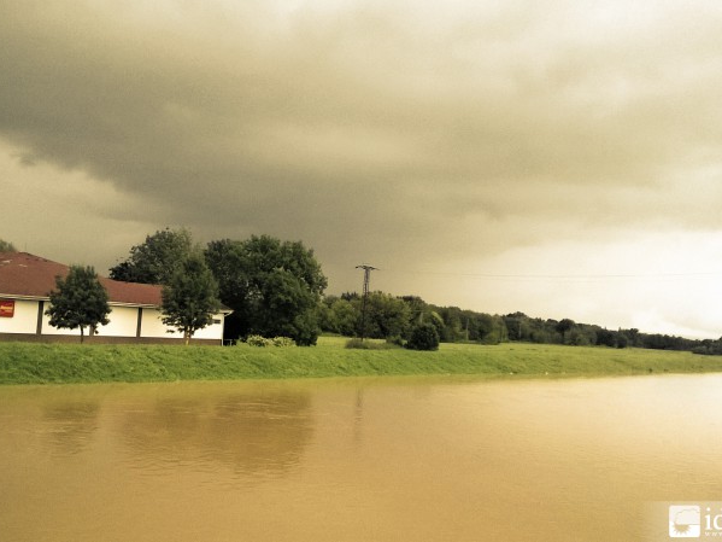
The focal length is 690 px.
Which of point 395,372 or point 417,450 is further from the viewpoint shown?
point 395,372

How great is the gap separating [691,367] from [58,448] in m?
76.1

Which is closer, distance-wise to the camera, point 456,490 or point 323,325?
point 456,490

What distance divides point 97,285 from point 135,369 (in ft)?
24.0

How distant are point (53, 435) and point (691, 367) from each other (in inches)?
2966

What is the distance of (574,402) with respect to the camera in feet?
107

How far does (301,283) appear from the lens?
166 ft

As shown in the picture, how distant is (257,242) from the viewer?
172ft

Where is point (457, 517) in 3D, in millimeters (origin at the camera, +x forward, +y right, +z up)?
(10913, 1521, -3894)

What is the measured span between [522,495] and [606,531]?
226 cm

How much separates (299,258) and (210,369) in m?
19.8

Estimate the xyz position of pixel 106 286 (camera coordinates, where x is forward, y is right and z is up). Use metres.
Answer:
(43.13, -16.21, -1.01)

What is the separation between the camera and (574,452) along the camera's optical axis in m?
18.0

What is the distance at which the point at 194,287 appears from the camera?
40231 millimetres

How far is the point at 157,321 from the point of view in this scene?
4287cm

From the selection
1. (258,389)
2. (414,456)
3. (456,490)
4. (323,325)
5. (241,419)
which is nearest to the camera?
(456,490)

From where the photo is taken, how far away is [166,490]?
11404mm

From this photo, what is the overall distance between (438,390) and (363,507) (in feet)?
82.2

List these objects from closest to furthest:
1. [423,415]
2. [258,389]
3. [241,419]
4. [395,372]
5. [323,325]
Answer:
[241,419] → [423,415] → [258,389] → [395,372] → [323,325]

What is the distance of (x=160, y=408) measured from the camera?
865 inches

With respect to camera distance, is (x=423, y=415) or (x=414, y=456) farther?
(x=423, y=415)

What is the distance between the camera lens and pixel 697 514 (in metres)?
12.3

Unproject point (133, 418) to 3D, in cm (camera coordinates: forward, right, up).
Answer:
(1952, -657, -424)
